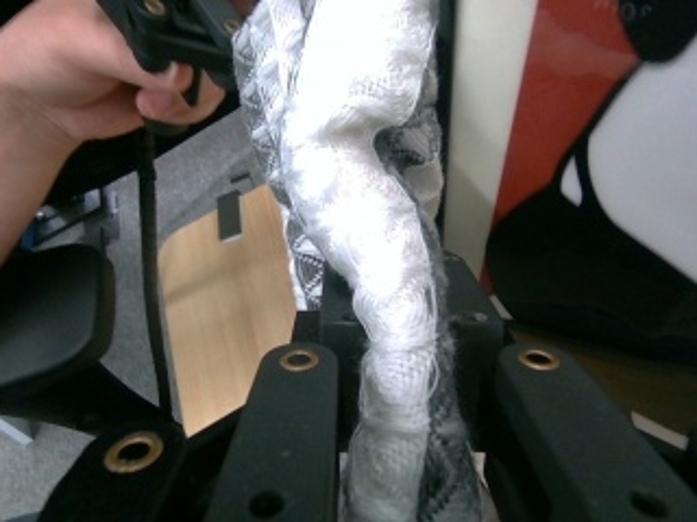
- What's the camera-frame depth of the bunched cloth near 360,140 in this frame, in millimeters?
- 77 millimeters
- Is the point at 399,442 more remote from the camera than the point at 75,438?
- No
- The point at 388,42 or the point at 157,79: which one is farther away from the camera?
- The point at 157,79
